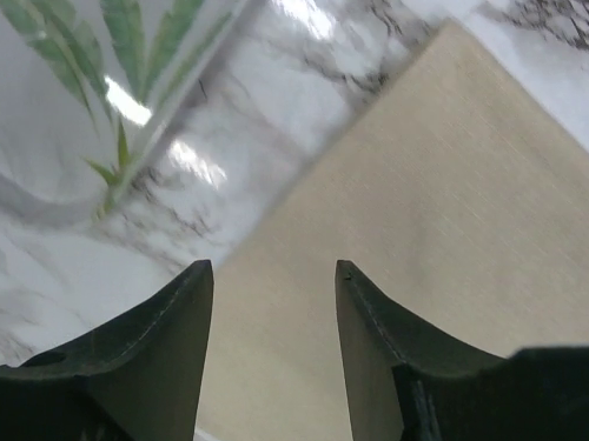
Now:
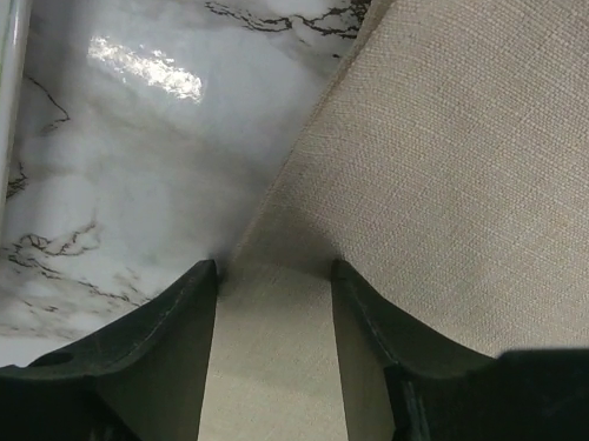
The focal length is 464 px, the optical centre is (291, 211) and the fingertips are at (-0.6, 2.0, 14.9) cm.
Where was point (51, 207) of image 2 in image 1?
[173, 152]
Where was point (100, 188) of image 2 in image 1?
[208, 146]
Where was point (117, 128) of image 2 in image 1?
[231, 112]
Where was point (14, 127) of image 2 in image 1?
[180, 105]
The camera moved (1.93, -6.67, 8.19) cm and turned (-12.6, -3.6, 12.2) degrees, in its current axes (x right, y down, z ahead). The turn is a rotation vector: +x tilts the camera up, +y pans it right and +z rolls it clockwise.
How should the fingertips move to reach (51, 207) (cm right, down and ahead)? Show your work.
Same point in image 1: (173, 152)
Lens distortion: small
With the camera's turn undone = (173, 152) rotated by (12.6, 3.6, -12.2) degrees = (178, 71)
Shift in y = 71 − 207 = -136 px
Pixels from centre = 71 − 211 = -140 px
Depth = (focal length × move down − pixels from centre × move ahead) / shift = (464 × (-6.67) − (-140) × 8.19) / (-136) = (-3094.88 − (-1146.6)) / (-136) = -1948.28 / (-136) = 14.3 cm
Right of the camera = (x − centre x) × depth / focal length = (51 − 291) × 14.3 / 464 = -7.4 cm
Down from the camera = (y − centre y) × depth / focal length = (207 − 211) × 14.3 / 464 = -0.1 cm
Offset = (right, down, depth) − fingertips = (-7.4, -0.1, 14.3) − (-0.6, 2.0, 14.9) = (-6.8, -2.1, -0.6) cm
Would closing now pinch that exact spot? no
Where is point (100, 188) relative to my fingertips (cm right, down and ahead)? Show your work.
Same point in image 1: (208, 146)
Lens distortion: small
With the camera's turn undone = (208, 146) rotated by (12.6, 3.6, -12.2) degrees = (211, 56)
Shift in y = 56 − 188 = -132 px
Pixels from centre = 56 − 211 = -155 px
Depth = (focal length × move down − pixels from centre × move ahead) / shift = (464 × (-6.67) − (-155) × 8.19) / (-132) = (-3094.88 − (-1269.45)) / (-132) = -1825.43 / (-132) = 13.8 cm
Right of the camera = (x − centre x) × depth / focal length = (100 − 291) × 13.8 / 464 = -5.7 cm
Down from the camera = (y − centre y) × depth / focal length = (188 − 211) × 13.8 / 464 = -0.7 cm
Offset = (right, down, depth) − fingertips = (-5.7, -0.7, 13.8) − (-0.6, 2.0, 14.9) = (-5.1, -2.7, -1.1) cm
Would closing now pinch that exact spot? no
